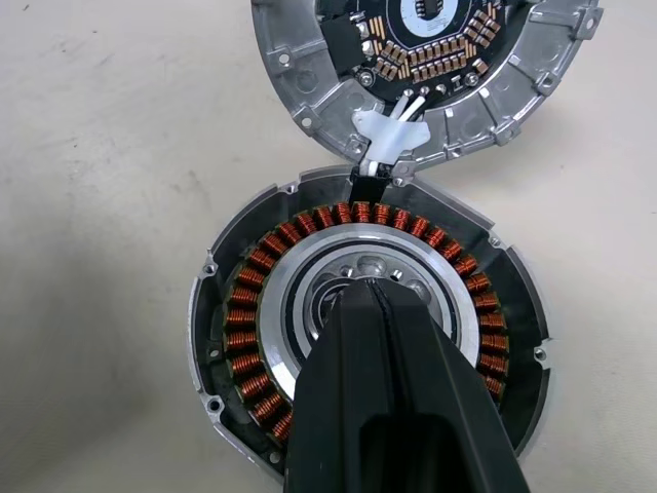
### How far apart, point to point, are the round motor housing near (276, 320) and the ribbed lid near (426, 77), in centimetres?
About 8.1 centimetres.

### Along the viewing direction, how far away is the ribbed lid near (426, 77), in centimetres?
About 11.6 centimetres.

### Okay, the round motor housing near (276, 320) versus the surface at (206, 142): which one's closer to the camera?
The round motor housing near (276, 320).

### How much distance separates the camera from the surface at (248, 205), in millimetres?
About 115 millimetres.

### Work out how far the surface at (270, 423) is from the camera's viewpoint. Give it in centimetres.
About 9.5 centimetres.

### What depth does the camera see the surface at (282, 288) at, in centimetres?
About 10.9 centimetres.

